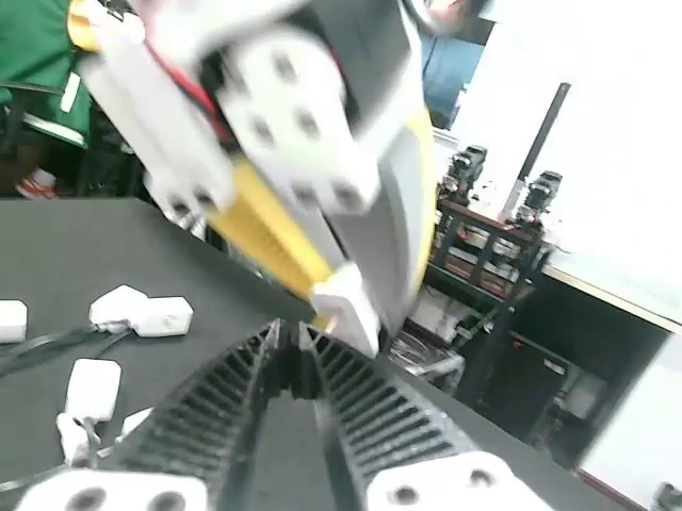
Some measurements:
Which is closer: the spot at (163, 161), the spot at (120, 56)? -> the spot at (120, 56)
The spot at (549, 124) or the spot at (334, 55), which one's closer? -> the spot at (334, 55)
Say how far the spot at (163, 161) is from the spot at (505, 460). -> ~43.8 centimeters
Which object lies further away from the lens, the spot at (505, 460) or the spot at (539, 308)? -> the spot at (539, 308)
